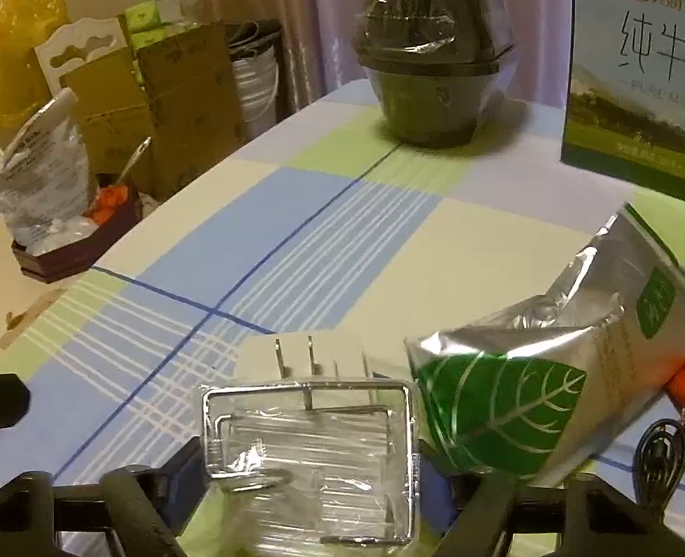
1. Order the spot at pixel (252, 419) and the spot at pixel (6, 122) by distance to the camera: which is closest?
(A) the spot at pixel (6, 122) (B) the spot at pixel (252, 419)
B
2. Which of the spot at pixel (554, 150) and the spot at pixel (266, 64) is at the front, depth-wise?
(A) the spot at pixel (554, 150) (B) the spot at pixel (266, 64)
A
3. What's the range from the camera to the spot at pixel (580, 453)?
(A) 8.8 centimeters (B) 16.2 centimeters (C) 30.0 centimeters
B
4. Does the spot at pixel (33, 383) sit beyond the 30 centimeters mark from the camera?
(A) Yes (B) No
B
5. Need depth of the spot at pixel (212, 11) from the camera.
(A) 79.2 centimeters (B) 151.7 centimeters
B
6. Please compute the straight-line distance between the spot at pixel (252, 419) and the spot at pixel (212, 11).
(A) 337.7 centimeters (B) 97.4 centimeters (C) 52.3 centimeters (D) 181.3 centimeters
D
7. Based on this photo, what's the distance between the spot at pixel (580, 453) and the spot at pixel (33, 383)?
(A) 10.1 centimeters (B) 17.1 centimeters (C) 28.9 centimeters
C
